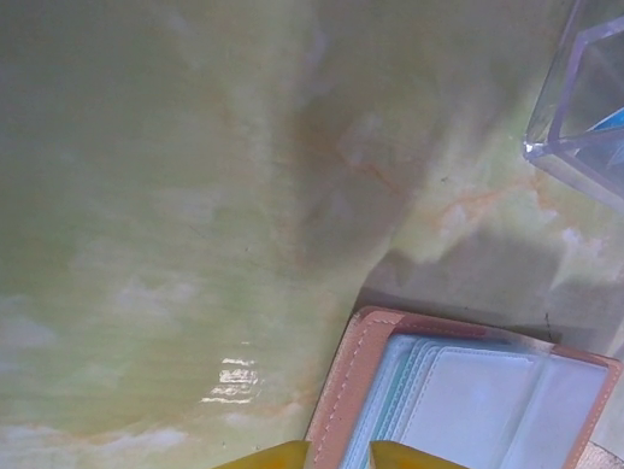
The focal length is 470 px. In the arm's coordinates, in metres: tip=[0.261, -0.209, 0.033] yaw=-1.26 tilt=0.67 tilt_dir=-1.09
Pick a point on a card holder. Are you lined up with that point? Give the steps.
Card holder: pixel (468, 406)
Going straight down, the gripper lands at: (283, 383)
Gap right in the image ≈ 0.054 m
Gap up in the image ≈ -0.022 m
Image right, in the arm's axes = (cos(yaw), sin(yaw)) = (cos(-1.26), sin(-1.26)) = (0.306, -0.952)
Image up, in the arm's axes = (-sin(yaw), cos(yaw)) = (0.952, 0.306)
Move = gap right × image right + gap up × image up = 0.054 × (0.306, -0.952) + (-0.022) × (0.952, 0.306) = (-0.004, -0.058) m
Goal = tip + move = (0.261, -0.209) + (-0.004, -0.058) = (0.257, -0.267) m
Length of the move = √((-0.004)² + (-0.058)²) = 0.058 m
Lined up (within 0.02 m)? 0.058 ≥ 0.02, so no
